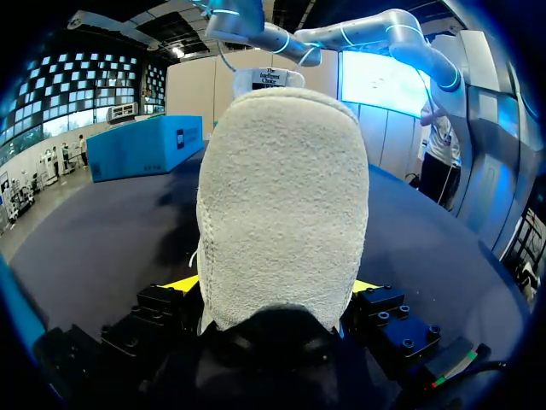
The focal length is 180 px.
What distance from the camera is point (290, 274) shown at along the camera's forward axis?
0.066 meters

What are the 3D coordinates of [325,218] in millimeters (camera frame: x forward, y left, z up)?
(64, -20, -3)

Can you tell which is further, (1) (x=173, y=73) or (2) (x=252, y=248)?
(1) (x=173, y=73)

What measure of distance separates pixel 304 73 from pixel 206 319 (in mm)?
2333

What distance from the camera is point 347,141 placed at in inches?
2.35

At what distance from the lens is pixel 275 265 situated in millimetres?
66

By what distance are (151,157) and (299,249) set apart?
1.434 feet

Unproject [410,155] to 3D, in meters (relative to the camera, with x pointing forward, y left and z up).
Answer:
(2.060, -2.128, 0.816)

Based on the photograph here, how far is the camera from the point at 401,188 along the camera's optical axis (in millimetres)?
366

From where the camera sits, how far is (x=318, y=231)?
0.211 feet

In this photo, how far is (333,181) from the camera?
62 millimetres

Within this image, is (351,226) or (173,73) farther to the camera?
(173,73)

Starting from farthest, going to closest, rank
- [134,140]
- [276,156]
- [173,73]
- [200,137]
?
1. [173,73]
2. [200,137]
3. [134,140]
4. [276,156]

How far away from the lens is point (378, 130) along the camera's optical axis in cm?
195.9

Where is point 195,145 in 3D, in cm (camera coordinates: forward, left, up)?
(58.5, 27.4, 23.0)

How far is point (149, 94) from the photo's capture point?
3339 mm

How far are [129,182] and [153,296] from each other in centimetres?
40.3

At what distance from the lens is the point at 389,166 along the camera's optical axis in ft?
7.277

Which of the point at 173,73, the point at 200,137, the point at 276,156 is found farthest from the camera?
the point at 173,73

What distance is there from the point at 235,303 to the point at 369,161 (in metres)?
2.642

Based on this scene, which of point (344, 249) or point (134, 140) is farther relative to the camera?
point (134, 140)

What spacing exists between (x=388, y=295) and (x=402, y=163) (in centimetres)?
293.8

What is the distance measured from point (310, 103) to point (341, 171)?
0.028 meters
